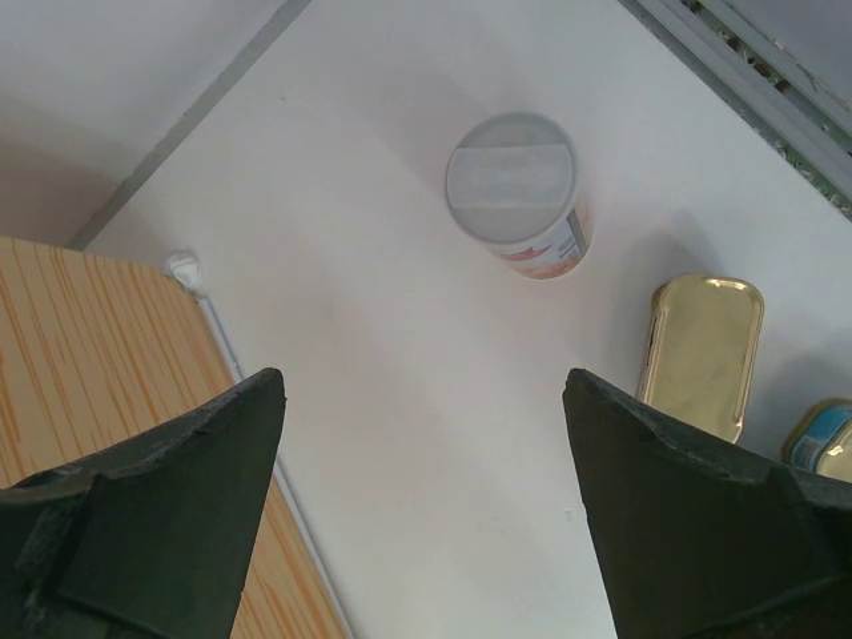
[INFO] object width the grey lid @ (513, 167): 0.062 meters
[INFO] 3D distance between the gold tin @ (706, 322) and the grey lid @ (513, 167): 0.134 meters
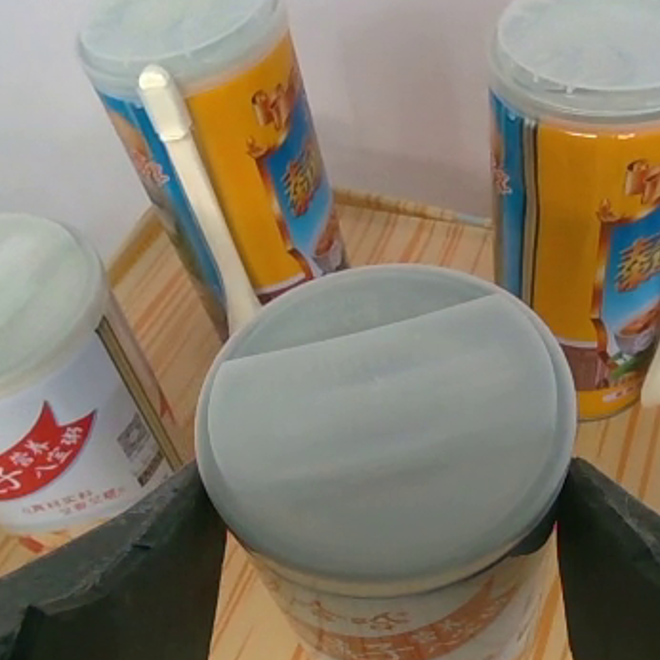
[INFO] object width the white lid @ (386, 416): 0.063 meters
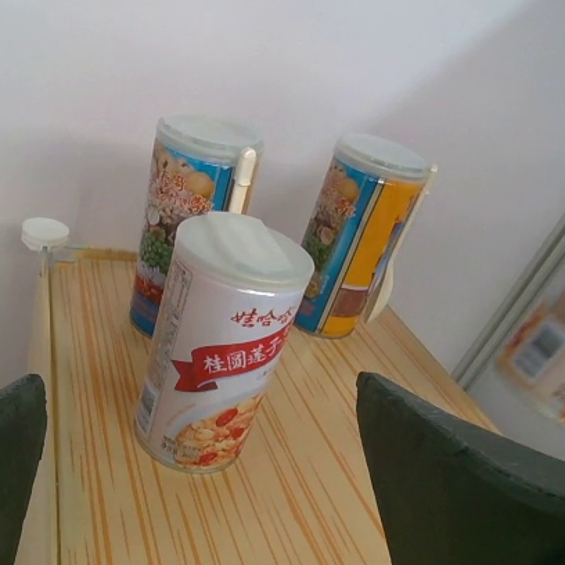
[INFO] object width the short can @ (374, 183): 0.063 meters
